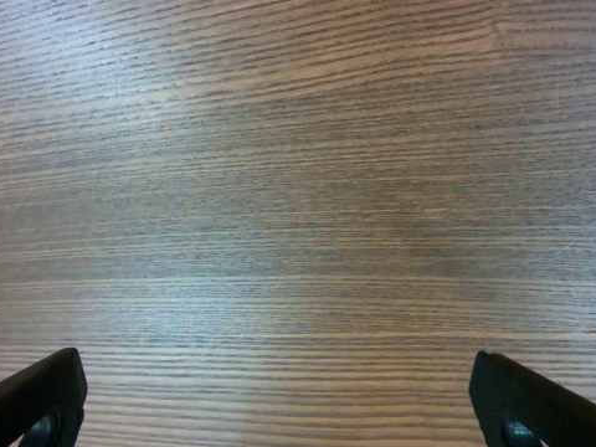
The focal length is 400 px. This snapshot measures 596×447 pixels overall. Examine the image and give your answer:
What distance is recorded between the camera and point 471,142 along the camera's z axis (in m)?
0.16

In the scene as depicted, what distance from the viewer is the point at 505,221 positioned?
0.17 m

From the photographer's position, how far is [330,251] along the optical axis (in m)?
0.19

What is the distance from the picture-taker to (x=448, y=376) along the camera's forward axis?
204mm

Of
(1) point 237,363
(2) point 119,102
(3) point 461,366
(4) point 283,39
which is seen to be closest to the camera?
(4) point 283,39

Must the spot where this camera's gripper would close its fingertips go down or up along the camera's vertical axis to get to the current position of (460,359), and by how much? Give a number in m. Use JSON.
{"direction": "down", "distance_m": 0.032}

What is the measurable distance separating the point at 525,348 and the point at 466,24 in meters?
0.14

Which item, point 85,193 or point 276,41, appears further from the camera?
point 85,193

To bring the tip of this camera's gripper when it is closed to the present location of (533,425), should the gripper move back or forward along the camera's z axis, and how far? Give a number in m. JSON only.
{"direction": "back", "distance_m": 0.019}

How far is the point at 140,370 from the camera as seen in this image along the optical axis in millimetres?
242

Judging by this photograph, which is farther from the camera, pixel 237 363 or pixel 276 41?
pixel 237 363

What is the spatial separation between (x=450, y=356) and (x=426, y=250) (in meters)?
0.06

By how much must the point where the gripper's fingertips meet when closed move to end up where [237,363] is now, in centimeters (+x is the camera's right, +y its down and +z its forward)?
(-3.1, 4.4, 13.1)

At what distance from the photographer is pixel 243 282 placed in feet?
0.67

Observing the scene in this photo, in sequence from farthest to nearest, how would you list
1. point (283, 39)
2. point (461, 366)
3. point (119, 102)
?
point (461, 366) → point (119, 102) → point (283, 39)

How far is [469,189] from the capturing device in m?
0.17

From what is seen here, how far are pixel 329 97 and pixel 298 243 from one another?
6.8 centimetres

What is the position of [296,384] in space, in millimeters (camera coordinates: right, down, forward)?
(-1, 89, 224)

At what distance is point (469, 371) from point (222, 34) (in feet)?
0.63

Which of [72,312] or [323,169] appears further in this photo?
[72,312]

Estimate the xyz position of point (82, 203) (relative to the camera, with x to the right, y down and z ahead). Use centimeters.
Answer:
(-11.2, -1.1, 20.5)

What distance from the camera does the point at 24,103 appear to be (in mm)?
189

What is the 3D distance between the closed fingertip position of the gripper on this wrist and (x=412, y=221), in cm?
10.4

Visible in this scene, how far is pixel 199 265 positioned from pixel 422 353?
0.396ft

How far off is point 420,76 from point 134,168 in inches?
5.28

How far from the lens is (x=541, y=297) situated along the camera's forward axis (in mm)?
179

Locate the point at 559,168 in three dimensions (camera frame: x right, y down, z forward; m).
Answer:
(0.102, -0.022, 0.158)
